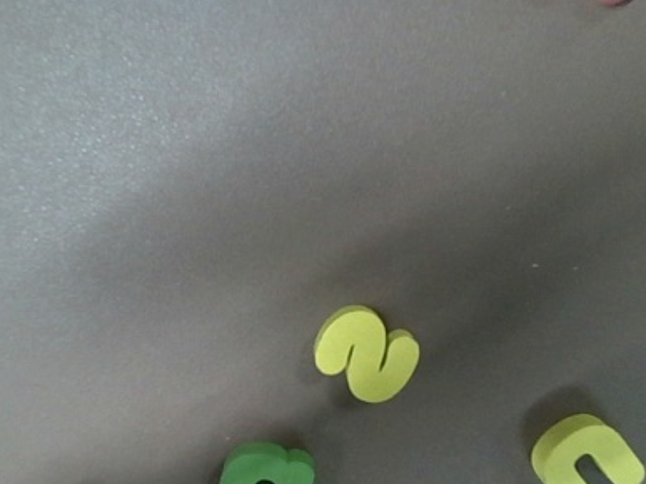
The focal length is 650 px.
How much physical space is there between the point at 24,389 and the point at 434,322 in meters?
0.106

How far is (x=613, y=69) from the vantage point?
6.51 inches

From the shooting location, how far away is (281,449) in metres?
0.164

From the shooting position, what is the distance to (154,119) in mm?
154

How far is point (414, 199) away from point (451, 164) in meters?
0.012

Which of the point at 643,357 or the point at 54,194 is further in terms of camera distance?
the point at 643,357

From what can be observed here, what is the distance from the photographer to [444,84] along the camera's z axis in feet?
0.529

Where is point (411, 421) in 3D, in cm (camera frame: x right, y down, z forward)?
(2.3, 4.7, 16.9)

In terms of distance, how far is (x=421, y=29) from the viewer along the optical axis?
0.159 meters

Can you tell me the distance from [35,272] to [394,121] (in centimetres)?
9.5

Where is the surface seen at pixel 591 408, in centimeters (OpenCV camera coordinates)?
(7.2, 4.5, 17.5)

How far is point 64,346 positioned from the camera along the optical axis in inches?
6.19

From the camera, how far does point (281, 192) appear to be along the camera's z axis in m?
0.160

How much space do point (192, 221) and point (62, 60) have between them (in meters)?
0.048

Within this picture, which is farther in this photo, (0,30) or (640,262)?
(640,262)

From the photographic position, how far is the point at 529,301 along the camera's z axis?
0.170 meters

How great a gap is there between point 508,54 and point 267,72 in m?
0.058

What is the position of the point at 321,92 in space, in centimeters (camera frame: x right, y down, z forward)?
(-0.1, -3.5, 15.8)

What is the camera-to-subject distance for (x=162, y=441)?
0.162 meters

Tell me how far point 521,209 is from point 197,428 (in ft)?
0.327

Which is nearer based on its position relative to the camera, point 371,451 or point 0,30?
point 0,30
